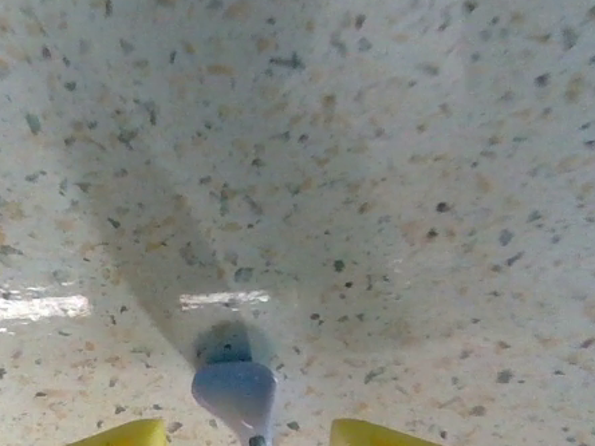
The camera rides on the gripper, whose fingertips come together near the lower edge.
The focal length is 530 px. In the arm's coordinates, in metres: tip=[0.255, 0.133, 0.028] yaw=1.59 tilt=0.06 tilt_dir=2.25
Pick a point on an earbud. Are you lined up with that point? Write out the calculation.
Earbud: at (236, 393)
Spot straight below the gripper: (245, 412)
Offset right in the picture ~ -0.002 m
Offset up in the picture ~ 0.004 m
Picture right, in the arm's axes = (cos(yaw), sin(yaw)) = (cos(1.59), sin(1.59)) = (-0.019, 1.000)
Picture up, in the arm's axes = (-sin(yaw), cos(yaw)) = (-1.000, -0.019)
Move = offset right * picture right + offset up * picture up = -0.002 * (-0.019, 1.000) + 0.004 * (-1.000, -0.019) = (-0.004, -0.002) m
New position = tip + move = (0.255, 0.133) + (-0.004, -0.002) = (0.251, 0.131) m
Length of the move = sqrt((-0.004)**2 + (-0.002)**2) = 0.004 m
Lined up (within 0.02 m)? 0.004 < 0.02, so yes
